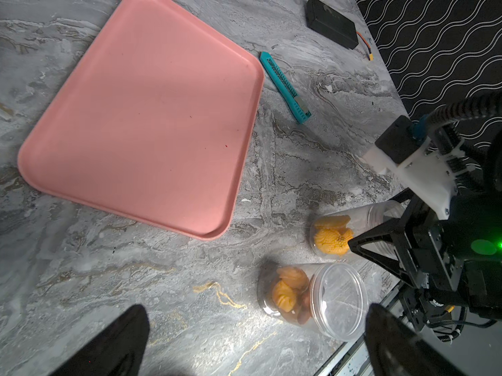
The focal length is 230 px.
The axial distance from the jaws to the jar seen at (316, 295) is 0.083 m.
The side of the gripper that the jar seen at (316, 295) is on is the right.
